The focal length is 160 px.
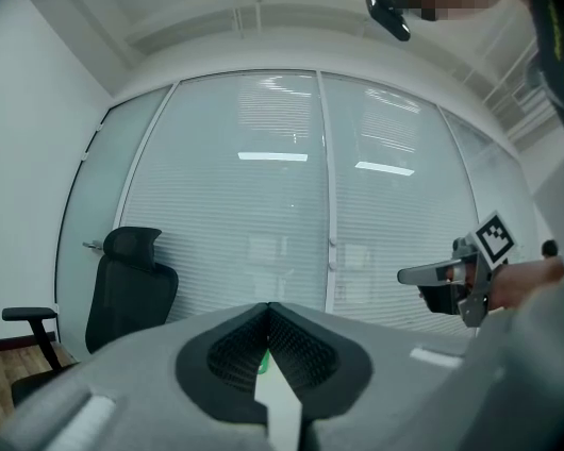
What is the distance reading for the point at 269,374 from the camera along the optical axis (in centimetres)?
35.5

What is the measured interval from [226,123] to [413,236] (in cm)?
114.1

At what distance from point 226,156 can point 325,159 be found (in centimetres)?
48.8

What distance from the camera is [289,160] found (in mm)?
740

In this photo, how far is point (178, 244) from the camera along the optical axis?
0.64m

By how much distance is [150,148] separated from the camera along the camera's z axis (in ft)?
2.45

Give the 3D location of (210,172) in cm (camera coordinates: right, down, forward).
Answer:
(-34.7, -26.0, 71.6)

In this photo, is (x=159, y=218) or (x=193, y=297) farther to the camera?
(x=159, y=218)

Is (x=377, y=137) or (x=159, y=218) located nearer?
(x=159, y=218)

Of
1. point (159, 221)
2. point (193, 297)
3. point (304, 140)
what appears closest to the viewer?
point (193, 297)

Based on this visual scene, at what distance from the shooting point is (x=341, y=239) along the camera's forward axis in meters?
0.65

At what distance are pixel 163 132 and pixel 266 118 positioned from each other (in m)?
0.66

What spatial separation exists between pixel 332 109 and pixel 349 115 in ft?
0.35

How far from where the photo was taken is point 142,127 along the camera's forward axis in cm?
79.0

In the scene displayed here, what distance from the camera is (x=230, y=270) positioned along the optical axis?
2.049ft

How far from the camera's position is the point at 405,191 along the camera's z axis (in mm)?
718

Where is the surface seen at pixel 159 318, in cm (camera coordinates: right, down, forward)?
(-41.7, 32.4, 41.4)

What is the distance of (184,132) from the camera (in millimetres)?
772

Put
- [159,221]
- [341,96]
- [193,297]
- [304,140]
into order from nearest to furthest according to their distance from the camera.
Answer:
[193,297] → [159,221] → [304,140] → [341,96]

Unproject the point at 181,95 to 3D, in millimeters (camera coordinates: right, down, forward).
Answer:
(-720, -975, 857)

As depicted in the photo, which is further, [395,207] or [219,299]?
[395,207]

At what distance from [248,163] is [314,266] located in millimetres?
558

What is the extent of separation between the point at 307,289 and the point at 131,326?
0.70 m
